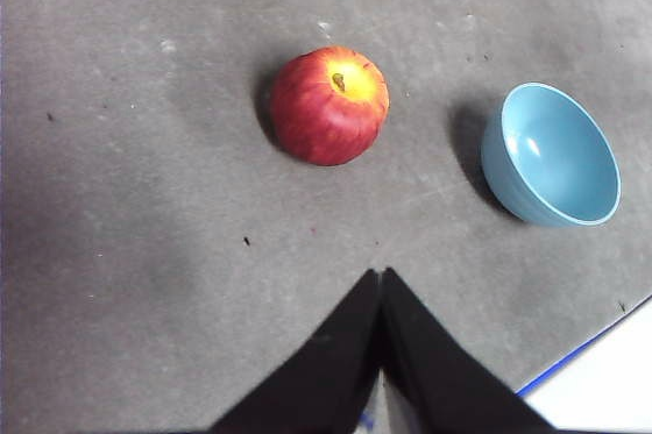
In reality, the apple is 0.07 m wide.
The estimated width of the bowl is 0.12 m.
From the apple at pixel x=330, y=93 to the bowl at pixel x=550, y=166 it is 0.25 m.
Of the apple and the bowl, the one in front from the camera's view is the apple.
